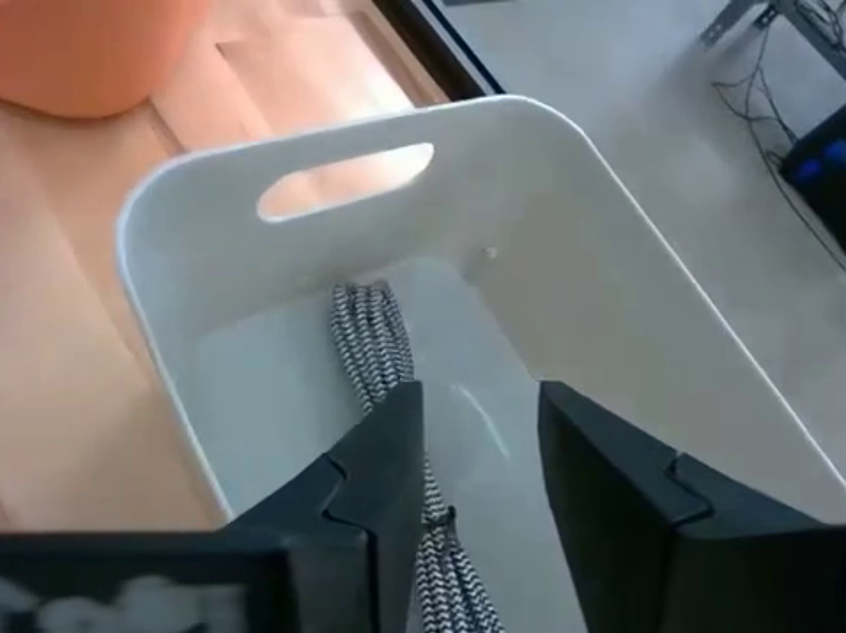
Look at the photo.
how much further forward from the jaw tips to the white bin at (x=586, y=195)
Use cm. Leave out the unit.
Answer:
9.2
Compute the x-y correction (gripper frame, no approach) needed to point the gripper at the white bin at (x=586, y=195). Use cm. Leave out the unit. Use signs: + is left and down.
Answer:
[-3.7, -2.7]
